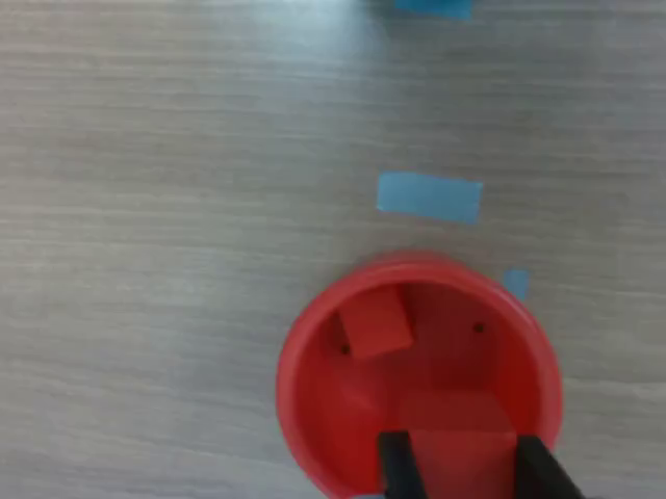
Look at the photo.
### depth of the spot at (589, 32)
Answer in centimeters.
about 25.6 centimeters

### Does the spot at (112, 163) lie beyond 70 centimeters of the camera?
no

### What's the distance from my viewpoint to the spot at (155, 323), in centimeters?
about 30.0 centimeters

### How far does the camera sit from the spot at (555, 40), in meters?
about 0.257 meters

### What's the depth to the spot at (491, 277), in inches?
about 10.9 inches

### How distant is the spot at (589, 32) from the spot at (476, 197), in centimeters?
about 7.7 centimeters

